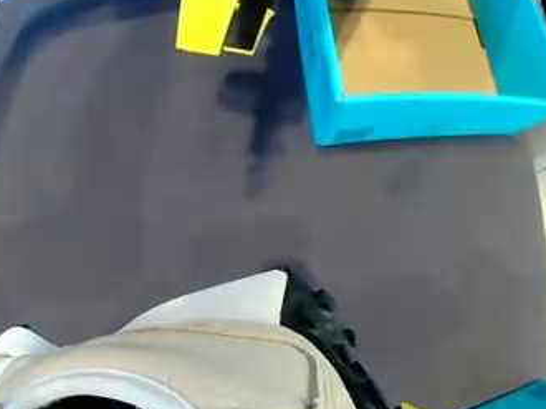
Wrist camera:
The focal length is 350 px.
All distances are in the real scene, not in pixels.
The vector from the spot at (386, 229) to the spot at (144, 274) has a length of 12.3 inches.
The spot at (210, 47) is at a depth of 5.9 inches.
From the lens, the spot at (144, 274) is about 16.5 inches away.
